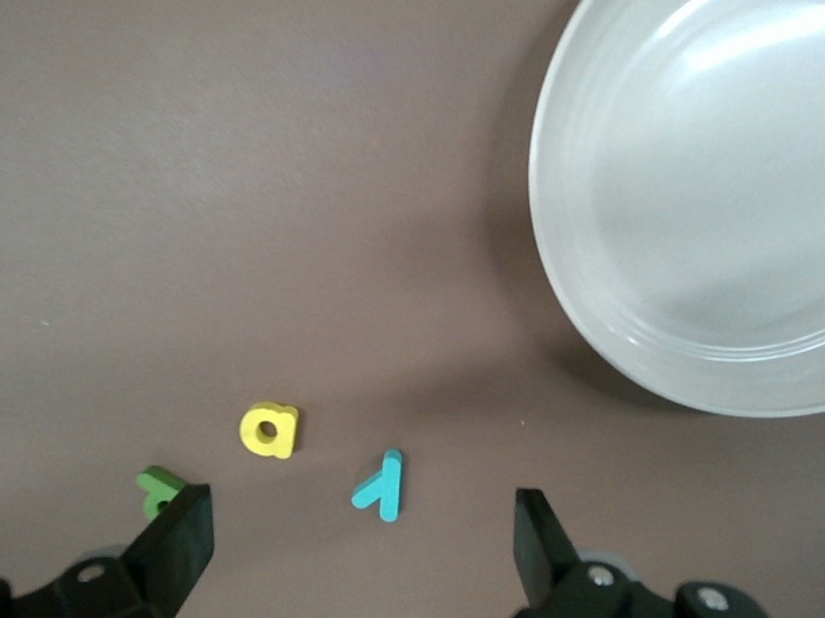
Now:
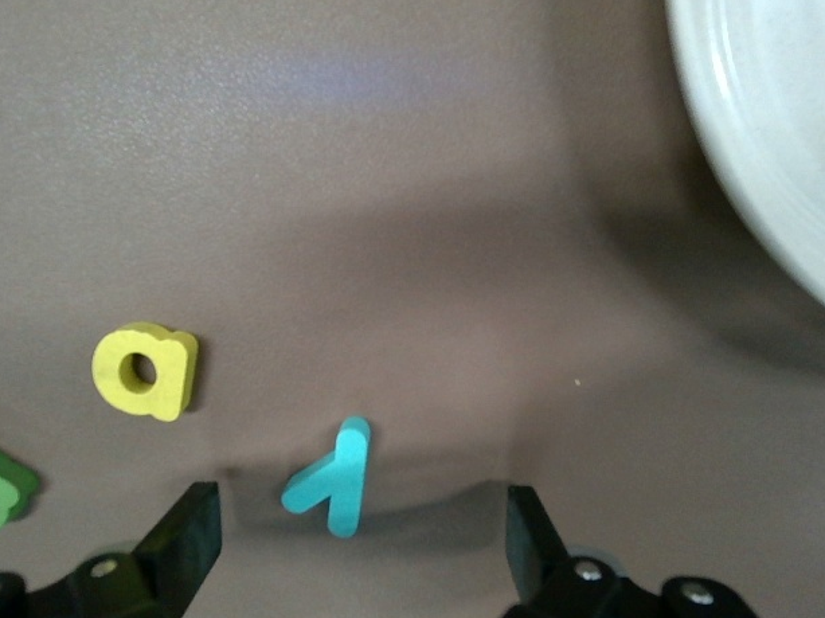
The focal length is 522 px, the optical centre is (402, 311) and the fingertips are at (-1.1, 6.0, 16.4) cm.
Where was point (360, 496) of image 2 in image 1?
[398, 496]
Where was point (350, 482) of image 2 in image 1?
[392, 488]
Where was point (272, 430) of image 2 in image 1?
[343, 460]
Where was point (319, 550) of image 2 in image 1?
[374, 530]
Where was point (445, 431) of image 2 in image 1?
[447, 455]
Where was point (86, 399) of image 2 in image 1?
[236, 448]
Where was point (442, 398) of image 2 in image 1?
[444, 435]
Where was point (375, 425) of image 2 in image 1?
[404, 453]
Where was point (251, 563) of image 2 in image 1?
[332, 541]
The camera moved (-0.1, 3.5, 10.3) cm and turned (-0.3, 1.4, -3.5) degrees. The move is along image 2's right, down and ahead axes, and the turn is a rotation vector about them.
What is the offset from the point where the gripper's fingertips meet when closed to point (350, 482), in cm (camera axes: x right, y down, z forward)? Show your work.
In image 1: (392, 488)
Lens distortion: small
Without the rotation = (392, 488) rotated by (0.3, -1.4, 3.5) degrees = (369, 484)
Parallax in x = 369 - 350 = 19 px
Pixels from centre = 369 - 402 = -33 px
Depth = (focal length * move right - pixels from centre * move ahead) / parallax = (522 * (-0.1) - (-33) * 10.3) / 19 = (-52.2 - (-339.9)) / 19 = 287.7 / 19 = 15.1 cm
Right of the camera = (x - centre x) * depth / focal length = (350 - 402) * 15.1 / 522 = -1.5 cm
Down from the camera = (y - centre y) * depth / focal length = (482 - 311) * 15.1 / 522 = 4.9 cm
From the fingertips = (right, down, depth) - fingertips = (-1.5, 4.9, 15.1) - (-1.1, 6.0, 16.4) = (-0.4, -1.1, -1.3) cm
Between the fingers? maybe
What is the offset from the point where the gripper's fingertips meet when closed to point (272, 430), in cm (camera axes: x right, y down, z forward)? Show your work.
In image 1: (343, 460)
Lens distortion: small
Without the rotation = (343, 460) rotated by (0.3, -1.4, 3.5) degrees = (321, 453)
Parallax in x = 321 - 272 = 49 px
Pixels from centre = 321 - 402 = -81 px
Depth = (focal length * move right - pixels from centre * move ahead) / parallax = (522 * (-0.1) - (-81) * 10.3) / 49 = (-52.2 - (-834.3)) / 49 = 782.1 / 49 = 16.0 cm
Right of the camera = (x - centre x) * depth / focal length = (272 - 402) * 16.0 / 522 = -4.0 cm
Down from the camera = (y - centre y) * depth / focal length = (430 - 311) * 16.0 / 522 = 3.6 cm
From the fingertips = (right, down, depth) - fingertips = (-4.0, 3.6, 16.0) - (-1.1, 6.0, 16.4) = (-2.9, -2.4, -0.4) cm
Between the fingers? no
